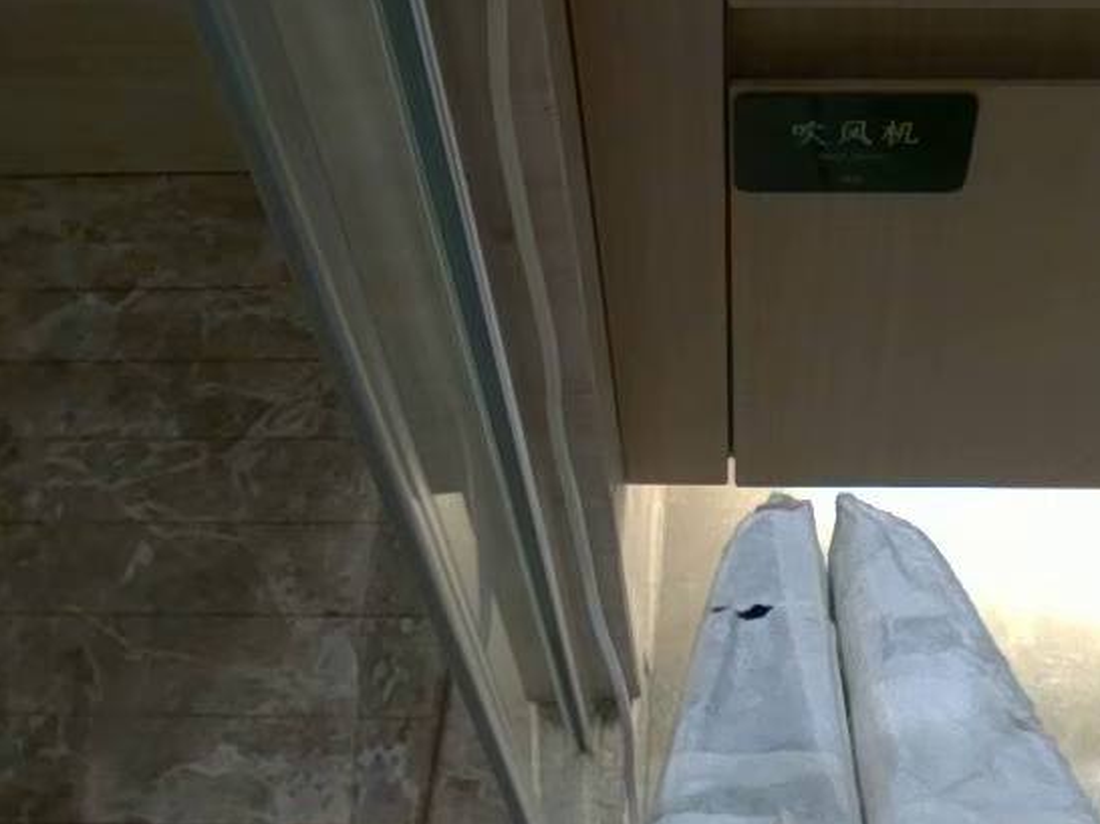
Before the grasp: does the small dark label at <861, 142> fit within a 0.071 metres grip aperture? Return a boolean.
true
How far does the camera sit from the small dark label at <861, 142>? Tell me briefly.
In camera coordinates, the small dark label at <861, 142> has a depth of 0.513 metres.
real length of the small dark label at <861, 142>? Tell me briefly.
A ruler laid along the small dark label at <861, 142> would read about 0.093 metres.
